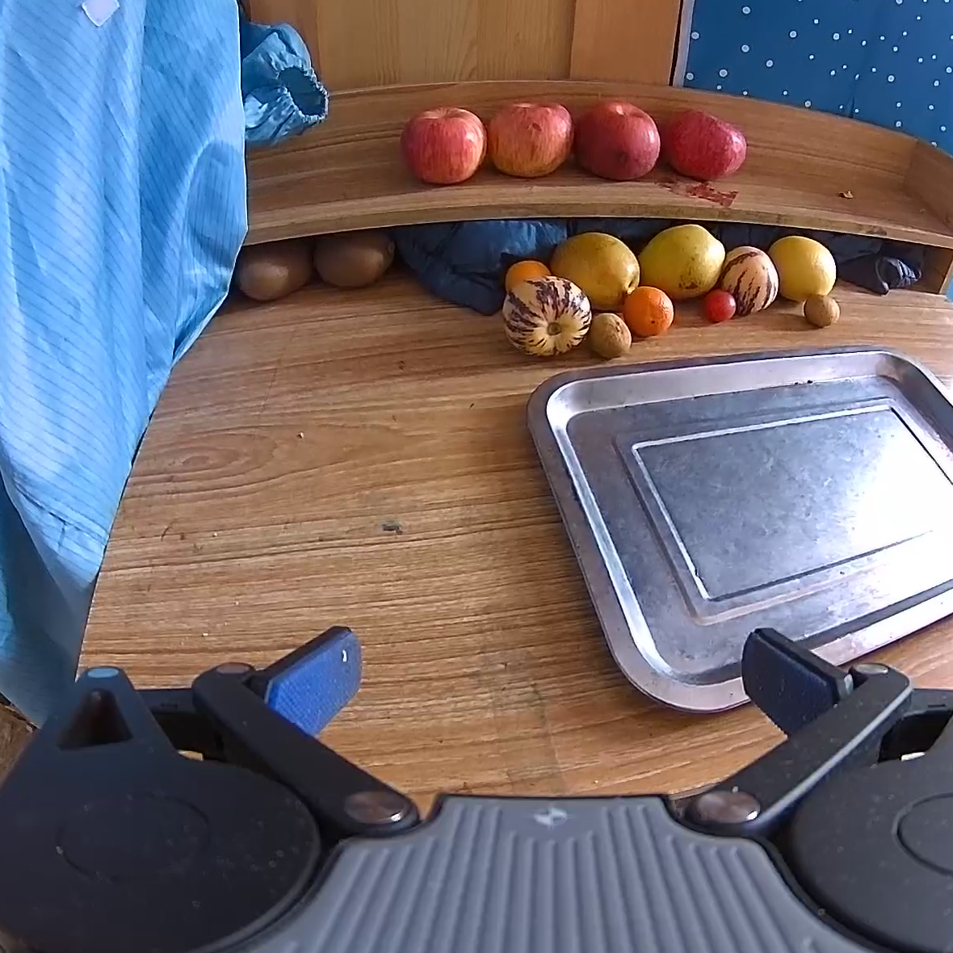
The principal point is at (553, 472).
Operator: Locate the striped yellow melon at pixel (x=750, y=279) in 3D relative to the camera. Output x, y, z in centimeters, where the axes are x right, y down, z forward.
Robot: (14.4, -15.0, 39.6)
